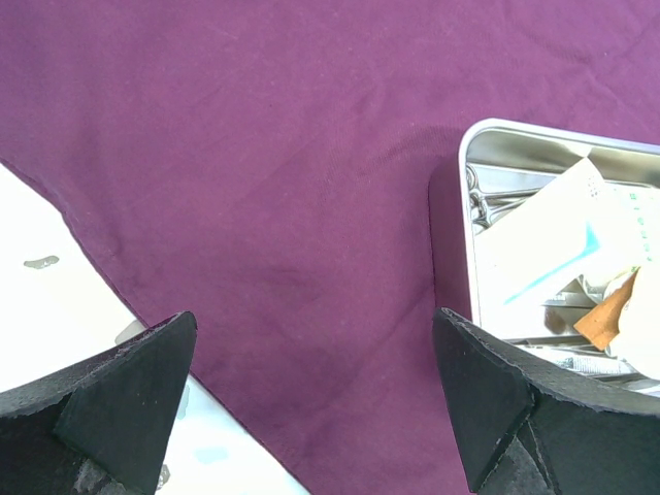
From this vantage point, how far off is the tray at (x=464, y=206)? Measured from the camera, the tray at (x=464, y=206) is 20.4 cm away.
What's the z-distance of pixel (x=228, y=341) from the camera? Pixel (x=228, y=341) appears at a camera distance of 19.9 cm.
how about pixel (x=244, y=453), is it farther than 40 cm from the camera nope
Based on this photo, what's the distance between the tray at (x=464, y=206) and pixel (x=277, y=480)? The tray at (x=464, y=206) and pixel (x=277, y=480) are 16.4 cm apart.
Please tell me whether pixel (x=527, y=218) or pixel (x=77, y=347) is farther from the camera. From the camera's viewpoint, the farther of pixel (x=527, y=218) and pixel (x=77, y=347) is pixel (x=527, y=218).
Would you say pixel (x=622, y=57) is behind pixel (x=277, y=480), depth-wise, from the camera's view? yep
Please verify whether the lens is less than 30 cm from pixel (x=123, y=311). yep
